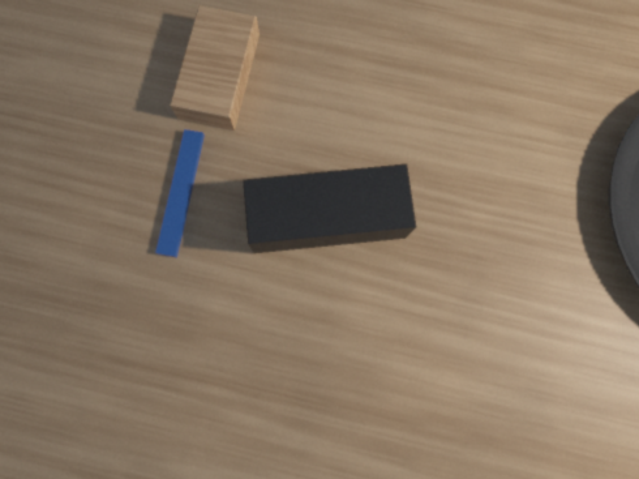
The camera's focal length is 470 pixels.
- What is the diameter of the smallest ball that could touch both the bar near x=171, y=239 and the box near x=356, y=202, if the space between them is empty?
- around 0.033 m
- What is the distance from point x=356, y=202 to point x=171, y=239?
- around 0.104 m
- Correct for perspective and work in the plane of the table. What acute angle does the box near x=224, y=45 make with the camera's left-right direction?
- around 78 degrees
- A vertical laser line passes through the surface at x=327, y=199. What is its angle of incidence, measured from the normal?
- around 0 degrees
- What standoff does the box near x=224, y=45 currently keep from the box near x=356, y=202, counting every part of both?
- around 0.041 m
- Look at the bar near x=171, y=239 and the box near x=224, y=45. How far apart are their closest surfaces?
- around 0.006 m
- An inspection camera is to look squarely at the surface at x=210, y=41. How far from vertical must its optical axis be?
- around 0 degrees
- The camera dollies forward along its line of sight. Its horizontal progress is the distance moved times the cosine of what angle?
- around 78 degrees
